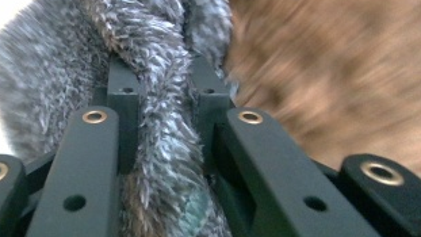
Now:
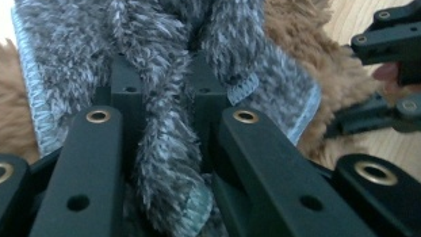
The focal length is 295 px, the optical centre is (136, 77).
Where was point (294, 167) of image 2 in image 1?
on the gripper
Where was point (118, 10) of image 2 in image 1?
moved
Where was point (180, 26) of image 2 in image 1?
moved
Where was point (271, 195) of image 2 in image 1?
on the gripper
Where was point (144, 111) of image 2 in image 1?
moved
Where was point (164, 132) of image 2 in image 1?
moved
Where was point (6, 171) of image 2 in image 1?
on the gripper
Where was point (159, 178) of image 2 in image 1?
moved
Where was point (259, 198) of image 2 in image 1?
on the gripper
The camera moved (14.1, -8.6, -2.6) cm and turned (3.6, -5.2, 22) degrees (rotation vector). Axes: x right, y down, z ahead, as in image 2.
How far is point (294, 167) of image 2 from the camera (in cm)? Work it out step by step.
Match in image 1: it moves with the camera, so can't triangulate
Depth by eye ~ 5.9 cm
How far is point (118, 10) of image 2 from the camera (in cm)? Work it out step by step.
Match in image 1: it moved, so can't triangulate
Depth by eye ~ 10.0 cm
